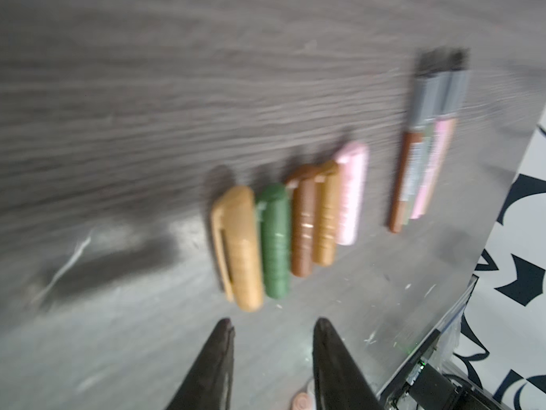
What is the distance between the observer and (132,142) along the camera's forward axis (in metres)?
0.079

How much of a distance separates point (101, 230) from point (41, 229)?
1.5 centimetres

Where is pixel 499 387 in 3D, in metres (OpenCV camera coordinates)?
(0.573, 0.428, 0.708)

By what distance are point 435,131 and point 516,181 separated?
0.556 meters

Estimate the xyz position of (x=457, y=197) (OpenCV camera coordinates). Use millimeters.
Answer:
(218, -10, 316)

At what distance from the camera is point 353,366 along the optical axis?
0.074m

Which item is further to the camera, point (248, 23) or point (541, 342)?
point (541, 342)

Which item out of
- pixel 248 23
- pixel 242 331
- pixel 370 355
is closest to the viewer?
pixel 248 23

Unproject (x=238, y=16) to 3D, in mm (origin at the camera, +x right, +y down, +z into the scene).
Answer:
(-11, -58, 83)

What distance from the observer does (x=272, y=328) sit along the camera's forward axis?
0.171 metres

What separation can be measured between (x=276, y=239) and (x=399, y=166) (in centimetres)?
12.1

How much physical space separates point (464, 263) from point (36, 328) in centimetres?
60.6

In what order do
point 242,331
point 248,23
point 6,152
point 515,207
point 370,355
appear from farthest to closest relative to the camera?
1. point 515,207
2. point 370,355
3. point 242,331
4. point 248,23
5. point 6,152

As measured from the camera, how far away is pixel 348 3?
10.7 centimetres

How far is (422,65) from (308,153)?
3.94 inches

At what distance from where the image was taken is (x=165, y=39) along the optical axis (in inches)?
2.87

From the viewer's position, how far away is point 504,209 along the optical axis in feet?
1.956

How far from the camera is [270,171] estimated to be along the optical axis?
0.118 meters

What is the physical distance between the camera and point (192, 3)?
0.073 m

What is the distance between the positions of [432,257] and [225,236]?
0.334m

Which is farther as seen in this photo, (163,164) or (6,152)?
(163,164)

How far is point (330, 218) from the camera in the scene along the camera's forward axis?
14.1 centimetres

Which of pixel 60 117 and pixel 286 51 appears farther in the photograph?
pixel 286 51
